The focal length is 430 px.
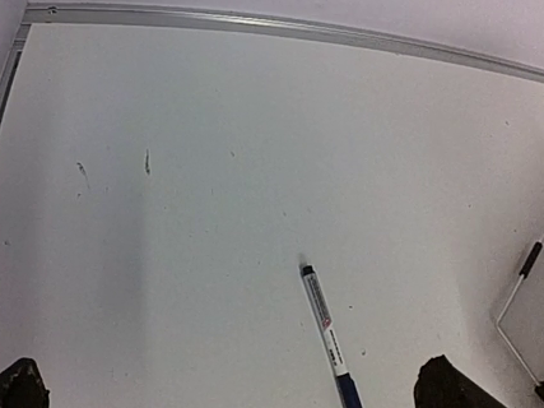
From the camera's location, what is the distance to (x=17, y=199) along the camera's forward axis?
1.127ft

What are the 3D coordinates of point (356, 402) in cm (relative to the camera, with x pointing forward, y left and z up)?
(34.2, -7.4, -16.9)

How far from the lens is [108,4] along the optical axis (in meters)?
0.49

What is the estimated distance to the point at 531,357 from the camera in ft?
1.34

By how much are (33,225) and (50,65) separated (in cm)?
18.7

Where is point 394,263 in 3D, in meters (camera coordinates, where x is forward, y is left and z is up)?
(0.413, -0.120, -0.059)

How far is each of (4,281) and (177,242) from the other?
0.511 ft

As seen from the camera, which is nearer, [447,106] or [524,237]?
[524,237]

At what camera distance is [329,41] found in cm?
54.5

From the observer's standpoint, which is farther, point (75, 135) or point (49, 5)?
point (49, 5)

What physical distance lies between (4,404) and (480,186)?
0.52 metres

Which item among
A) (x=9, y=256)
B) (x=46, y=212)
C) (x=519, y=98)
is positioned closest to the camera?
(x=9, y=256)

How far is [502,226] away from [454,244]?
0.09m

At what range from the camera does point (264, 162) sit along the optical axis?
16.75 inches

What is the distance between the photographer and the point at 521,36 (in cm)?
60.6

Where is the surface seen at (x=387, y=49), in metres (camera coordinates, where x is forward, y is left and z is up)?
(0.569, -0.166, 0.214)

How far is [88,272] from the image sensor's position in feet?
1.10

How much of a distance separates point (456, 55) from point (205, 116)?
426 mm

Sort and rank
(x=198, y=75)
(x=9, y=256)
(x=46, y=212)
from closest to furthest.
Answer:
(x=9, y=256), (x=46, y=212), (x=198, y=75)

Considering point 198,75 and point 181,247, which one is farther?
point 198,75

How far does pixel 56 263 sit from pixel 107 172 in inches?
3.83

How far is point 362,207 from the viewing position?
43.2 centimetres

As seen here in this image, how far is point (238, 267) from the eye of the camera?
1.225 feet
